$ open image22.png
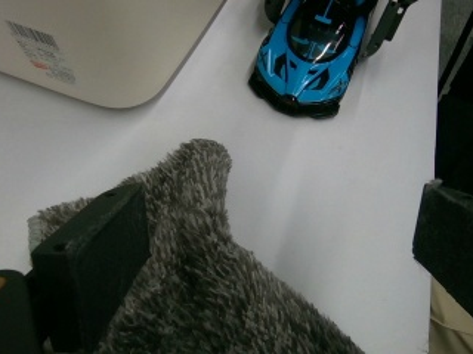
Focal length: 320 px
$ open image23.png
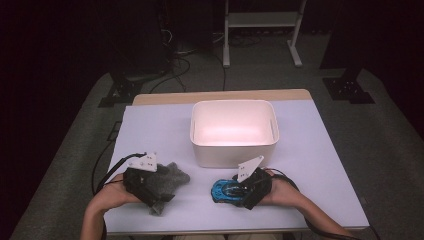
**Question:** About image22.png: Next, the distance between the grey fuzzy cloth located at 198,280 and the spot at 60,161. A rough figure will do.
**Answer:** 14 cm

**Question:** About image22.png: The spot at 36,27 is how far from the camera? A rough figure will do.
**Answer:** 15 cm

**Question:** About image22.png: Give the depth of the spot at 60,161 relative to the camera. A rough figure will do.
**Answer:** 20 cm

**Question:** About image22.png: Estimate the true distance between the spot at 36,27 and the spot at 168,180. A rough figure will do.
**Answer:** 9 cm

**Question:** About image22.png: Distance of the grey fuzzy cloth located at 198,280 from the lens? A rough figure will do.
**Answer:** 10 cm

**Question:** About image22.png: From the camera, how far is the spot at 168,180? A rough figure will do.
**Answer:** 15 cm

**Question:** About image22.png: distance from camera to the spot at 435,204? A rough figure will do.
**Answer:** 8 cm

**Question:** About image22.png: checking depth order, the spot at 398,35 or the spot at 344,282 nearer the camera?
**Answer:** the spot at 344,282

